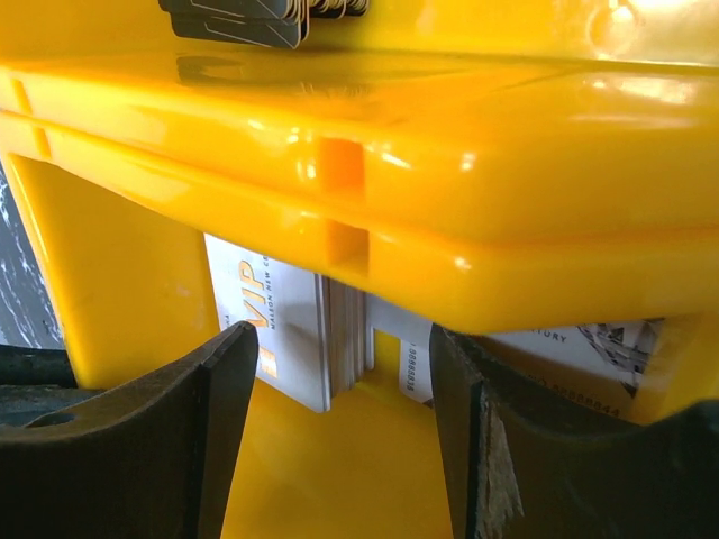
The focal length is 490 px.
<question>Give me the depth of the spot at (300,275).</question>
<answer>The camera's distance to the spot at (300,275) comes out to 14.4 cm.</answer>
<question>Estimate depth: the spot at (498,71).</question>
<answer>From the viewpoint of this photo, the spot at (498,71) is 9.9 cm away.</answer>
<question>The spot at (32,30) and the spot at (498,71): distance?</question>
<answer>Taking depth into account, the spot at (32,30) and the spot at (498,71) are 11.4 cm apart.</answer>
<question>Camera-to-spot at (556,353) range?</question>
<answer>Seen from the camera, the spot at (556,353) lies at a depth of 12.3 cm.</answer>
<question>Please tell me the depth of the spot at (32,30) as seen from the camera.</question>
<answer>The depth of the spot at (32,30) is 12.2 cm.</answer>
